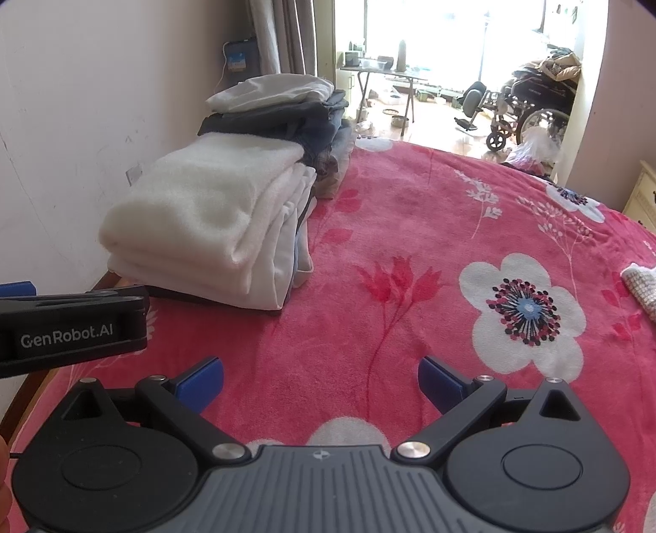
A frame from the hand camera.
quick check: the point at (280, 411) or the point at (536, 72) closer to cam?
point at (280, 411)
If you measured straight from the point at (536, 72) to the point at (151, 339) with a ruler, what would you get in millimeters? Leave out the unit.
2270
How much distance separates the camera from the point at (419, 197) in millimeters? Leave out the unit.
607
Estimate the real-world distance between the point at (86, 172) and the point at (458, 431). Give it in millimeters. Leave out the unit.
1266
Looking at this photo, what's the depth of the point at (458, 431) in millimeters? Leave out the unit.
60
